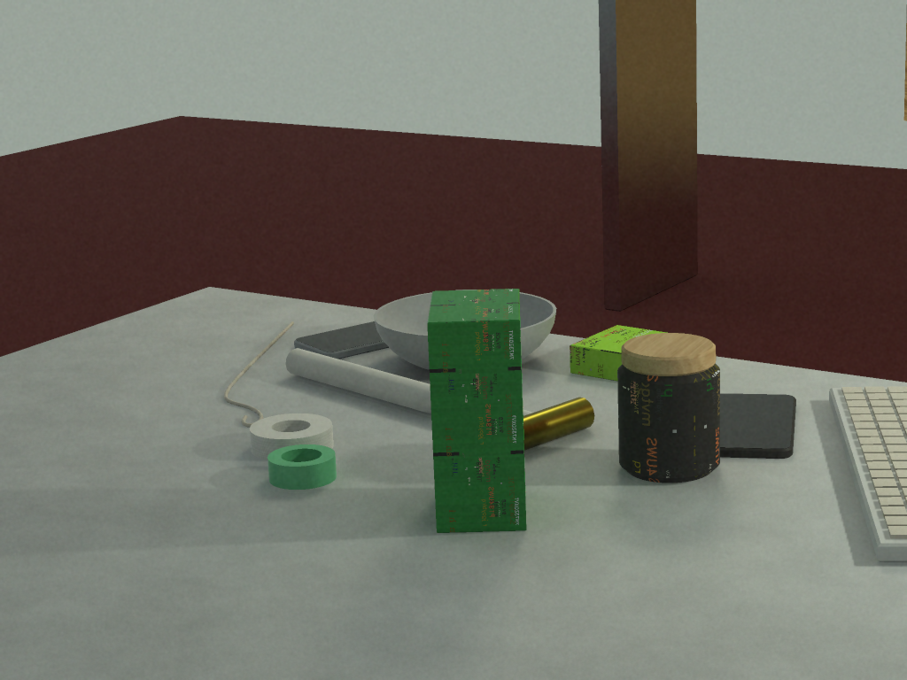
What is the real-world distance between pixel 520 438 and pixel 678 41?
11.350ft

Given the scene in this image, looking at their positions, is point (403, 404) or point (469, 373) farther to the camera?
point (403, 404)

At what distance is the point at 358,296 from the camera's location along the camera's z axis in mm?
4859

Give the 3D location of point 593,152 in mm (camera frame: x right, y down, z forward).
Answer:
(492, -656, 6701)

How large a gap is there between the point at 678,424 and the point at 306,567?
0.309 m

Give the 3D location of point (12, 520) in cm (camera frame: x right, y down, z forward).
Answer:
(-33.1, 13.5, 143.6)

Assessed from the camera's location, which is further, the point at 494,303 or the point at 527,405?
the point at 527,405

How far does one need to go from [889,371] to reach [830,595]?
289.1cm

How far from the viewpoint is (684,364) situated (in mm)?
1430

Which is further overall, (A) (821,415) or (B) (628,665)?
(A) (821,415)

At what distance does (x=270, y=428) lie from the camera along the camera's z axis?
1.565m

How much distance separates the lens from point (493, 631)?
47.57 inches

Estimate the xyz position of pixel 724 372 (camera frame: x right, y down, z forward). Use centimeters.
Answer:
(24.6, 2.9, 173.1)

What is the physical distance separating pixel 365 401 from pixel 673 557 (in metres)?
0.449

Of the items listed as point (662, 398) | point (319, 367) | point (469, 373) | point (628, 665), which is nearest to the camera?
point (628, 665)

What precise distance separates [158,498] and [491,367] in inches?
11.88

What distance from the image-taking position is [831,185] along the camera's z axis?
5.980 m

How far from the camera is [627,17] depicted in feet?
14.636

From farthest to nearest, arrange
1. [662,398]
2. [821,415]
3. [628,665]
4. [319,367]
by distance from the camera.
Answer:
[319,367]
[821,415]
[662,398]
[628,665]

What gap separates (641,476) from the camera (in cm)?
146.1

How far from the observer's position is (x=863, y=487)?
1.392 m

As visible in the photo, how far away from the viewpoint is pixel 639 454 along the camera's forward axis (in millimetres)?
1455

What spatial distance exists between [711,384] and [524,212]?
4353mm
